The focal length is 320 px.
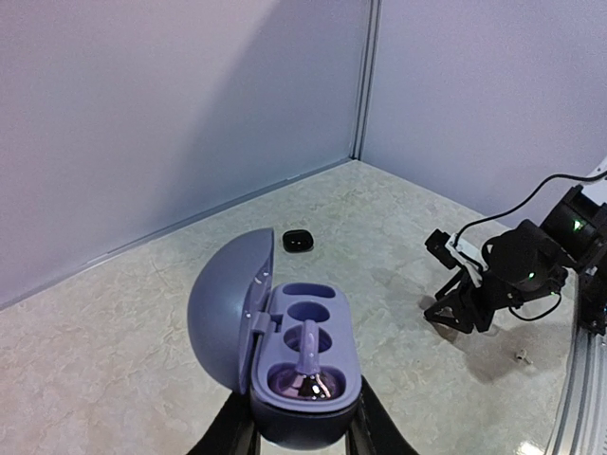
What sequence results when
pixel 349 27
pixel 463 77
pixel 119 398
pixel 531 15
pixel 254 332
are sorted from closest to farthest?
pixel 254 332 → pixel 119 398 → pixel 531 15 → pixel 463 77 → pixel 349 27

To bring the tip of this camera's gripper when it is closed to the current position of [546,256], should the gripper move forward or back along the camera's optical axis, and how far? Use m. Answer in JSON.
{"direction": "forward", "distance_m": 0.176}

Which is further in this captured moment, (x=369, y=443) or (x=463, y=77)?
(x=463, y=77)

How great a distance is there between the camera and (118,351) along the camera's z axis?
1.179 ft

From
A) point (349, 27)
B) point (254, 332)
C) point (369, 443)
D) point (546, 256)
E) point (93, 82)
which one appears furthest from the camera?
point (349, 27)

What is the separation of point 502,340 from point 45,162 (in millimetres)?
762

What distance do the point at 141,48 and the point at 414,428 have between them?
663 millimetres

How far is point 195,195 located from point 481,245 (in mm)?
621

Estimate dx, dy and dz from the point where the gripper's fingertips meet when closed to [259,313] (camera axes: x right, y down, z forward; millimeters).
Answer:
(-13, -26, 0)

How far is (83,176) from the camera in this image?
1.470 feet

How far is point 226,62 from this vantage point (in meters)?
0.56

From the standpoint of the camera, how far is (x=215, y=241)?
0.58 metres

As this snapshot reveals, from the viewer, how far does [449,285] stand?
0.46m

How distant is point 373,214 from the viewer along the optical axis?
700 millimetres

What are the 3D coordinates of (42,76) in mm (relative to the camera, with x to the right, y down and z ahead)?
(-375, -214, 329)

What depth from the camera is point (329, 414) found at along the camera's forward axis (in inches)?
2.48

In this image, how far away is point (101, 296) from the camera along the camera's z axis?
0.43m

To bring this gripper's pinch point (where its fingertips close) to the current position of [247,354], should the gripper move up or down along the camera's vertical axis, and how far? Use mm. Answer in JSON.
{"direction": "up", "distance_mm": 21}

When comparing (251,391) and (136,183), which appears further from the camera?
(136,183)

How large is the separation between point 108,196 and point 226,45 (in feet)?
1.16

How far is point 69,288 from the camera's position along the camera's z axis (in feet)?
1.43

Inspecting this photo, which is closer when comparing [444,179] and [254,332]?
[254,332]

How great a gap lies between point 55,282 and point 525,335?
2.624ft

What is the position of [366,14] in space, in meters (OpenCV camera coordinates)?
(0.188, -0.598, 0.780)

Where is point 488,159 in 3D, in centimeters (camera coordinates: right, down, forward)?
(49.4, -16.8, 74.0)

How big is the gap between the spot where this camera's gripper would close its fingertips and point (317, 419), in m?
0.03

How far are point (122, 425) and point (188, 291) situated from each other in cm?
23.0
